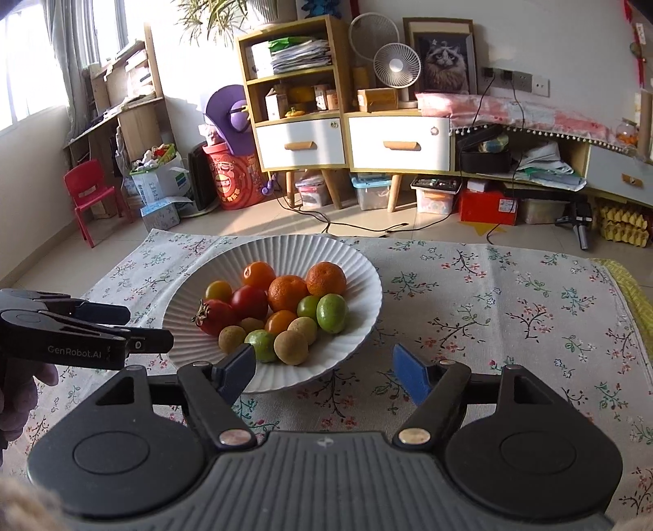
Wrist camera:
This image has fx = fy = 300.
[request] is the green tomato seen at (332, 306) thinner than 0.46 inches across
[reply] No.
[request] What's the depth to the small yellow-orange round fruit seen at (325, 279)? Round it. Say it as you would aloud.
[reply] Ten inches.
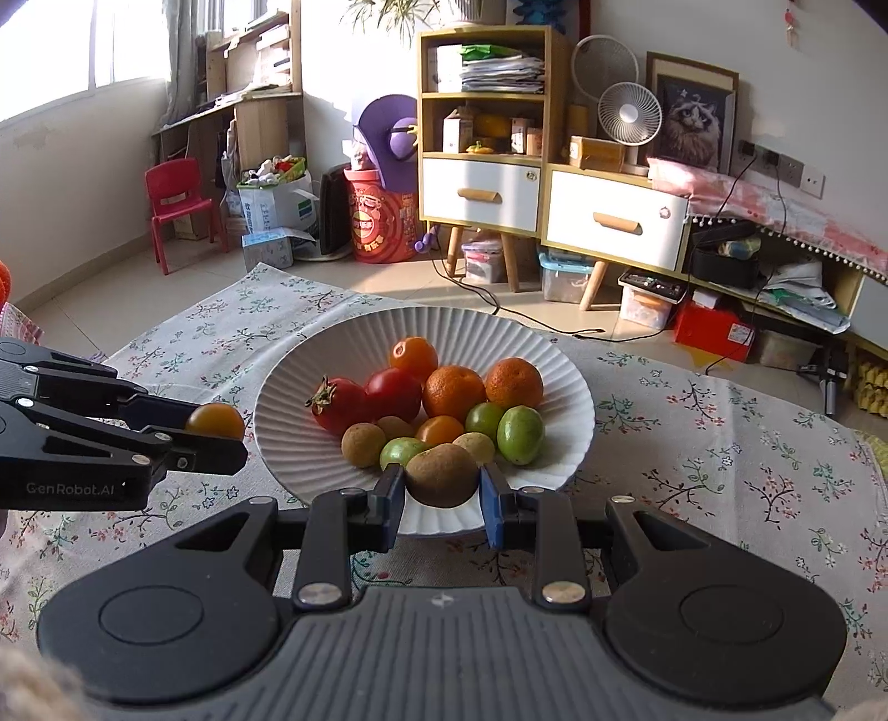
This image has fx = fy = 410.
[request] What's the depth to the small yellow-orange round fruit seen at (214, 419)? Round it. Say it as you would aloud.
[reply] Seven inches.
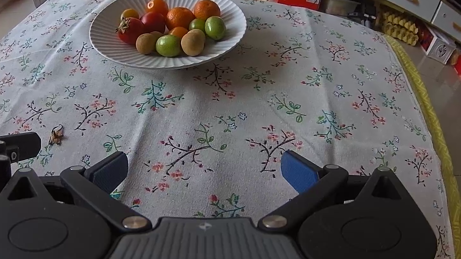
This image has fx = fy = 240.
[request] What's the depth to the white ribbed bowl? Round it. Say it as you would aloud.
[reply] Eleven inches.
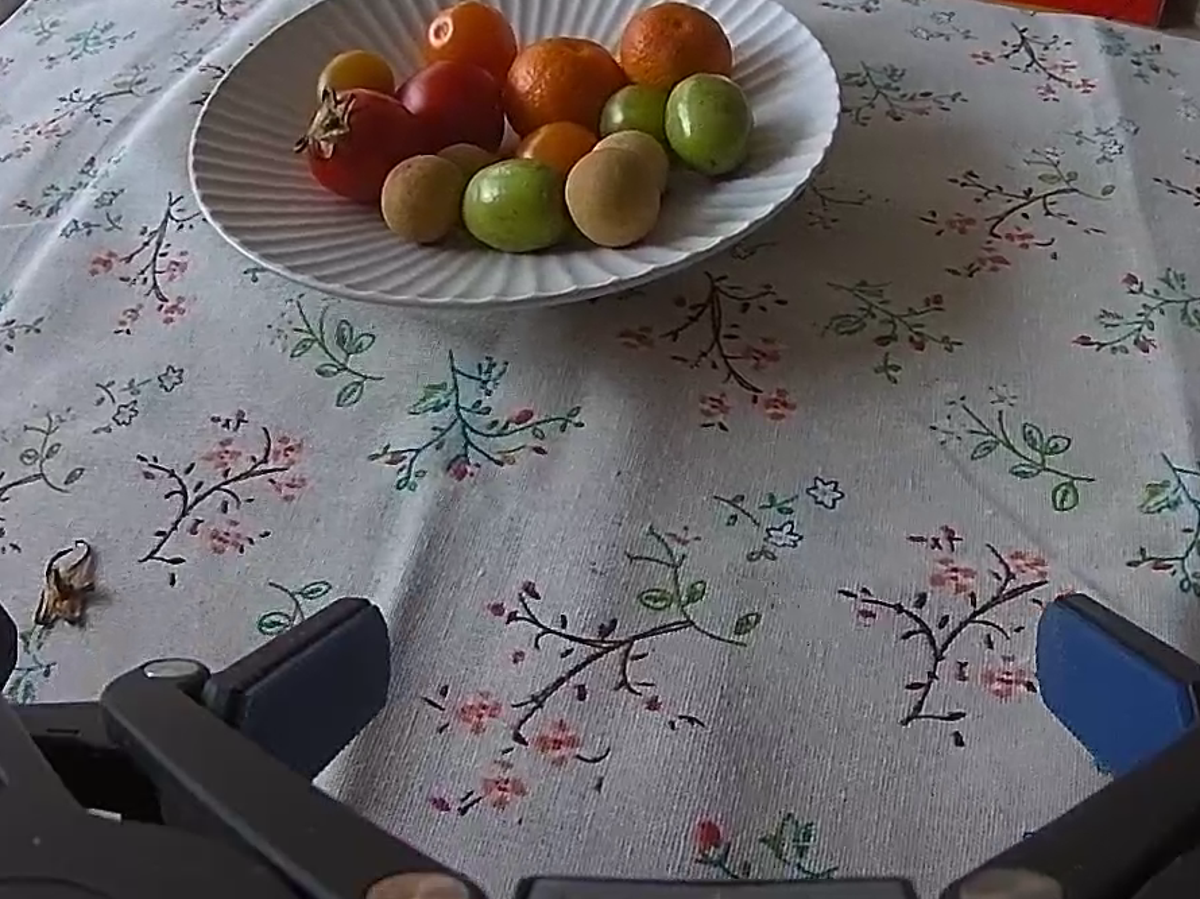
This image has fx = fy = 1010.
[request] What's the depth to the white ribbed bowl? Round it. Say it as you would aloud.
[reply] Eleven inches.
